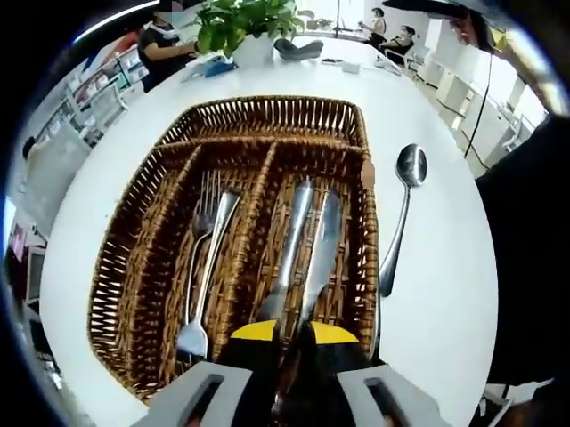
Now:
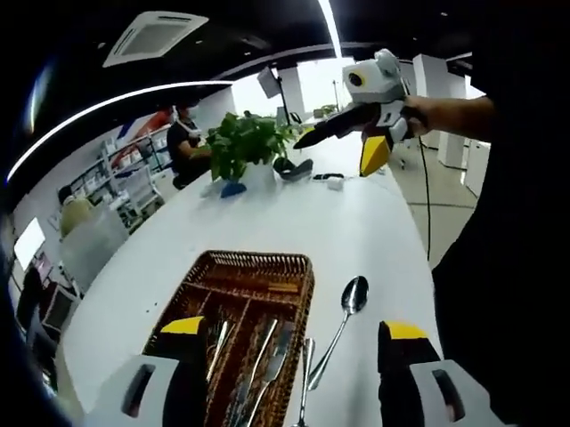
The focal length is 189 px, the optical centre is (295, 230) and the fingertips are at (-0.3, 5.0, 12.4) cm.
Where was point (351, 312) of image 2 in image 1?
[416, 183]
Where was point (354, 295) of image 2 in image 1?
[417, 163]
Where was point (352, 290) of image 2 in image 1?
[413, 156]
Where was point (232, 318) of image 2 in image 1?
[235, 187]
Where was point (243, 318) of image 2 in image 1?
[265, 170]
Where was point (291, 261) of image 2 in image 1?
[329, 107]
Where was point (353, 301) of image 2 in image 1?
[416, 170]
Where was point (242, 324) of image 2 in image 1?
[263, 182]
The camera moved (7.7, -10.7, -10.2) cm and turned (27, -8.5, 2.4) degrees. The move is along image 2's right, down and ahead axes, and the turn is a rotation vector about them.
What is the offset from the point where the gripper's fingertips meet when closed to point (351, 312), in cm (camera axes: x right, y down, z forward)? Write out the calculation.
In image 1: (416, 183)
Lens distortion: too large to triangulate
Depth by eye ≈ 27.5 cm
Right of the camera ≈ 9.0 cm
Down from the camera ≈ 13.2 cm
Offset = (right, down, depth) − fingertips = (9.0, 13.2, 27.5) − (-0.3, 5.0, 12.4) = (9.3, 8.2, 15.1) cm
Between the fingers? no
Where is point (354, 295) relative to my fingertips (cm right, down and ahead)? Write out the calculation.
In image 1: (417, 163)
Lens distortion: too large to triangulate
Depth by eye ≈ 28.1 cm
Right of the camera ≈ 9.6 cm
Down from the camera ≈ 10.6 cm
Offset = (right, down, depth) − fingertips = (9.6, 10.6, 28.1) − (-0.3, 5.0, 12.4) = (9.9, 5.6, 15.7) cm
Between the fingers? no
